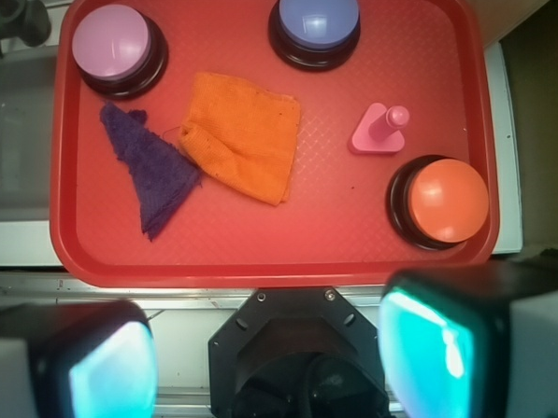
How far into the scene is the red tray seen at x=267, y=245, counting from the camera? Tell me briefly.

Estimated at 287 millimeters.

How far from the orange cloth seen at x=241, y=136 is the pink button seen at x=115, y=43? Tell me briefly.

Around 139 millimeters, point to point.

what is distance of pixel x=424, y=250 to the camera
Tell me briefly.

Looks like 292 millimeters.

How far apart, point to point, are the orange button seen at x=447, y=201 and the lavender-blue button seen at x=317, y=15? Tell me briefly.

It comes to 195 millimeters.

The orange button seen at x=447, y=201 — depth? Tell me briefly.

Depth: 257 millimeters.

